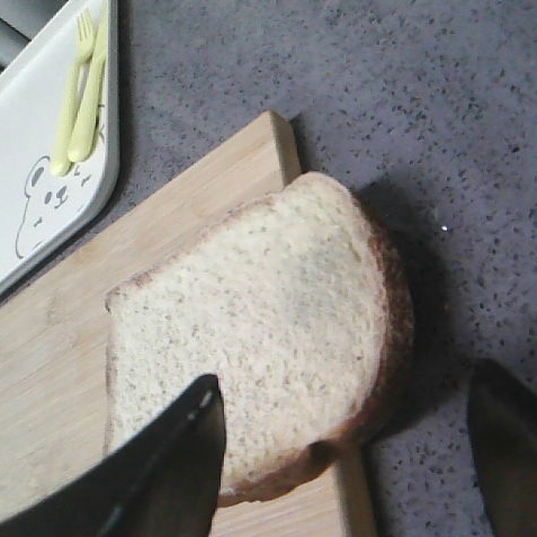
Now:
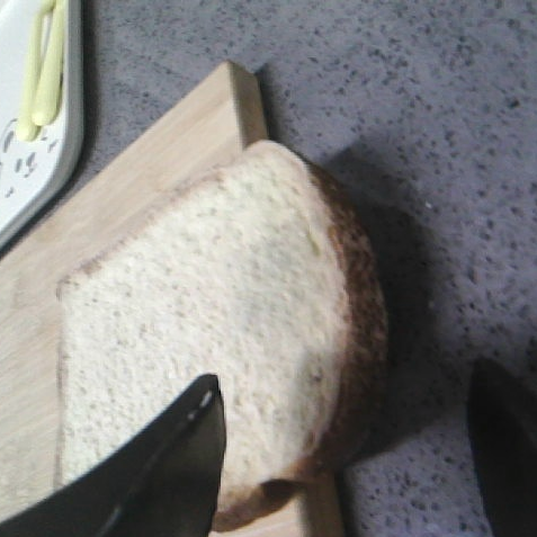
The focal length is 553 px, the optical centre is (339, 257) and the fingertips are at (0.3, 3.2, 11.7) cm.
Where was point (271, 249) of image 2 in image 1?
[318, 257]
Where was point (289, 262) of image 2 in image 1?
[334, 267]
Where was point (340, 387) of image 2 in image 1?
[380, 362]
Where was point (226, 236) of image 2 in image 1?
[276, 249]
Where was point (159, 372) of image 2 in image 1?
[211, 363]
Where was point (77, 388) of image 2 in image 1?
[126, 385]
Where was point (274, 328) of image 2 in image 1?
[320, 320]
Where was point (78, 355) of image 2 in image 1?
[127, 355]
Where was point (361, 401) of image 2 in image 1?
[396, 374]
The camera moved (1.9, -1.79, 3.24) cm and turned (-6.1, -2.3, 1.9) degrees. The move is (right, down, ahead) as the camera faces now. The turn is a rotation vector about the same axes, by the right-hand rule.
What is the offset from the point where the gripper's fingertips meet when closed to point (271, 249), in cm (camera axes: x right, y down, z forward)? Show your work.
In image 1: (318, 257)
Lens distortion: small
With the camera's turn undone = (318, 257) rotated by (6.1, 2.3, -1.9) degrees = (339, 198)
Parallax in x = 339 - 271 = 68 px
Pixels from centre = 339 - 339 = 0 px
Depth = (focal length × move right - pixels from centre × move ahead) / parallax = (553 × 1.9 - 0 × 3.24) / 68 = (1050.7 - 0) / 68 = 1050.7 / 68 = 15.5 cm
Right of the camera = (x - centre x) × depth / focal length = (271 - 339) × 15.5 / 553 = -1.9 cm
Down from the camera = (y - centre y) × depth / focal length = (249 - 257) × 15.5 / 553 = -0.2 cm
Offset = (right, down, depth) - fingertips = (-1.9, -0.2, 15.5) - (0.3, 3.2, 11.7) = (-2.2, -3.4, 3.8) cm
Would the fingertips close on that exact spot? no
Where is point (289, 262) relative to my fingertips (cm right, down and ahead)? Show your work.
In image 1: (334, 267)
Lens distortion: small
With the camera's turn undone = (334, 267) rotated by (6.1, 2.3, -1.9) degrees = (356, 208)
Parallax in x = 356 - 289 = 67 px
Pixels from centre = 356 - 339 = 17 px
Depth = (focal length × move right - pixels from centre × move ahead) / parallax = (553 × 1.9 - 17 × 3.24) / 67 = (1050.7 - 55.08) / 67 = 995.62 / 67 = 14.9 cm
Right of the camera = (x - centre x) × depth / focal length = (289 - 339) × 14.9 / 553 = -1.3 cm
Down from the camera = (y - centre y) × depth / focal length = (262 - 257) × 14.9 / 553 = 0.1 cm
Offset = (right, down, depth) - fingertips = (-1.3, 0.1, 14.9) - (0.3, 3.2, 11.7) = (-1.6, -3.1, 3.2) cm
Would the fingertips close on that exact spot? no
